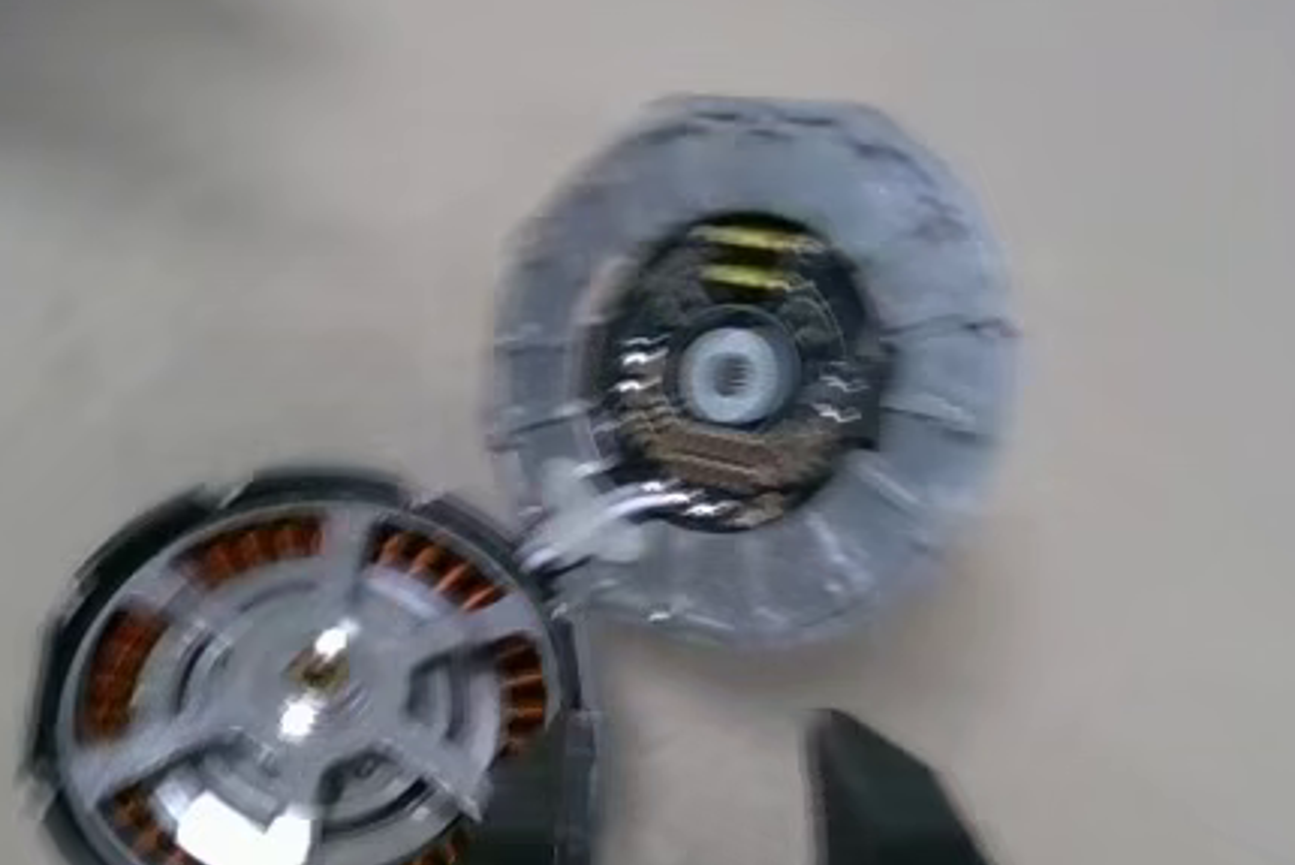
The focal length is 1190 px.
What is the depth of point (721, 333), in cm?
16.4
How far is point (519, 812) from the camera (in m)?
0.083
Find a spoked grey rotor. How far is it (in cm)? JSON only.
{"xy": [760, 339], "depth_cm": 16.3}
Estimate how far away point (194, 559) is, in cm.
16.8
